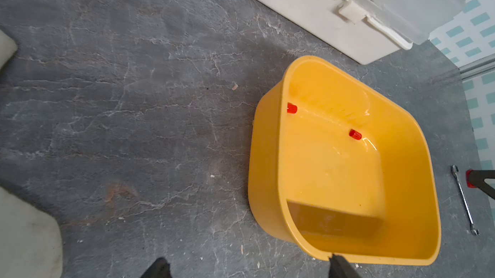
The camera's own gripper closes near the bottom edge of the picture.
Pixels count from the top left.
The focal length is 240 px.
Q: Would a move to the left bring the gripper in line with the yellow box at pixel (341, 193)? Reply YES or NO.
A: NO.
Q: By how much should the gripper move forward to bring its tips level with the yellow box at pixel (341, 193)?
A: Approx. 16.9 cm.
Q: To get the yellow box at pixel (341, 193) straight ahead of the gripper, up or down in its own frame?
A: Down.
